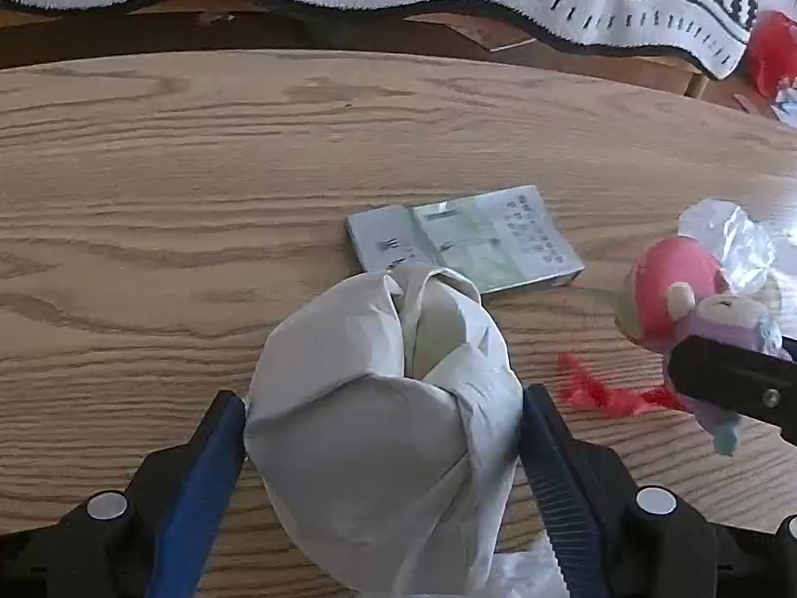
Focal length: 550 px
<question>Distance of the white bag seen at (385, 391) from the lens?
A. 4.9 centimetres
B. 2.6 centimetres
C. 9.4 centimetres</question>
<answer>C</answer>
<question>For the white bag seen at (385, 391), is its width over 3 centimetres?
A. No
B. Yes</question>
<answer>B</answer>
